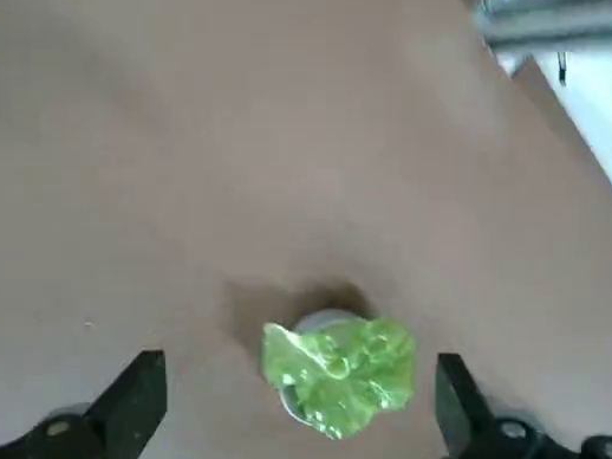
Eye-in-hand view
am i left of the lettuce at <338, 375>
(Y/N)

Y.

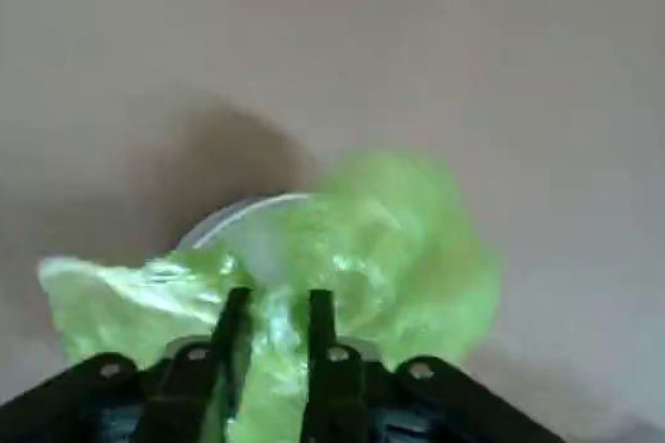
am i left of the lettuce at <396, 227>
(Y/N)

Y.

